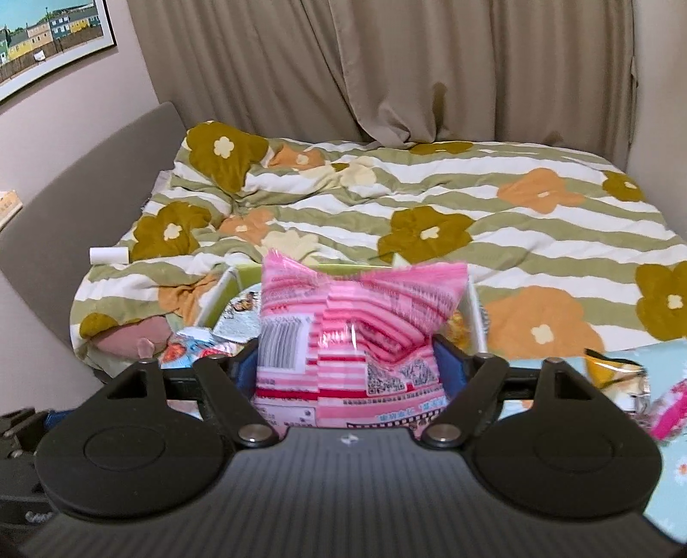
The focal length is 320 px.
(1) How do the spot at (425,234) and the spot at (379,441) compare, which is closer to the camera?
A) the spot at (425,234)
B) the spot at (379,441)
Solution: B)
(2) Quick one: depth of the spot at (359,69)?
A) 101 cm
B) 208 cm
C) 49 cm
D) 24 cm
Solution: A)
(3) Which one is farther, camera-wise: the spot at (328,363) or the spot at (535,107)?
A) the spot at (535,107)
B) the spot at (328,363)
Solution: A)
